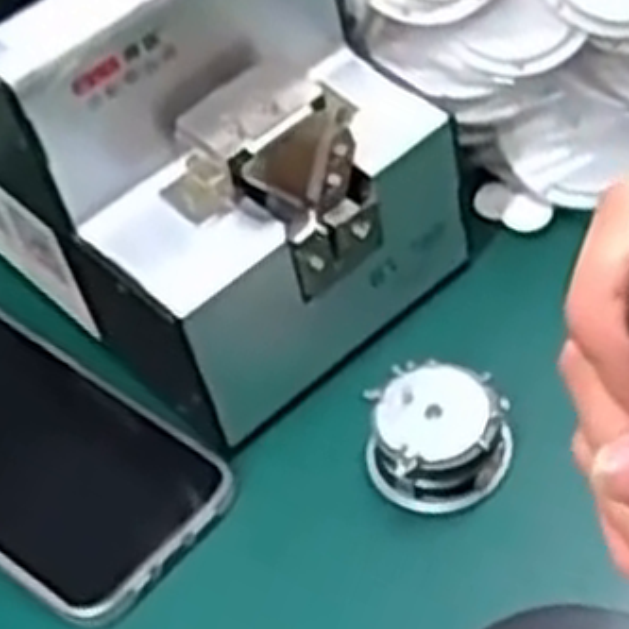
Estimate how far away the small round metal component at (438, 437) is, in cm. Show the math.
Opposite edges: (436, 360), (436, 516)
Physical span ≈ 5.4 cm
Apparent span = 516 - 360 = 156 px
Focal length ≈ 1440 px
Depth = focal length × physical span / apparent span = 1440 × 5.4 / 156 = 49.8 cm
